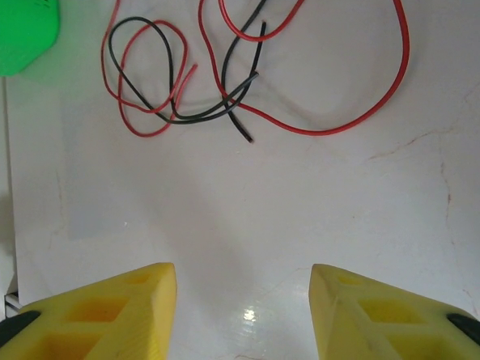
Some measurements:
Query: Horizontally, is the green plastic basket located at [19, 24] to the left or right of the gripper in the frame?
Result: left
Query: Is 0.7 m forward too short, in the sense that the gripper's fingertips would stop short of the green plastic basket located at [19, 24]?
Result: nope
